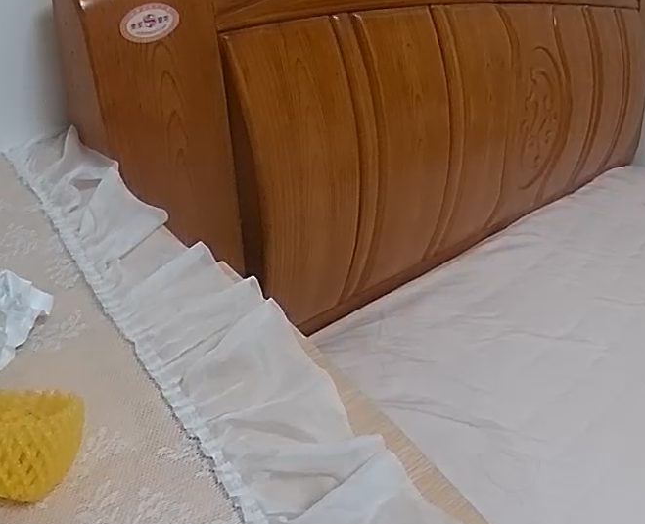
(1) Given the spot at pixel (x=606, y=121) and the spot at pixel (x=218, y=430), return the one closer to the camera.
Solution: spot at pixel (x=218, y=430)
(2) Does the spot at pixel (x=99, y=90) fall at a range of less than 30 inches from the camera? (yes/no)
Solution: yes
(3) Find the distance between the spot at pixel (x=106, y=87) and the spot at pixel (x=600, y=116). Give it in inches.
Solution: 42.1
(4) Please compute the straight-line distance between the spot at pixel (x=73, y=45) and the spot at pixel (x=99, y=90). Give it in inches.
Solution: 2.1
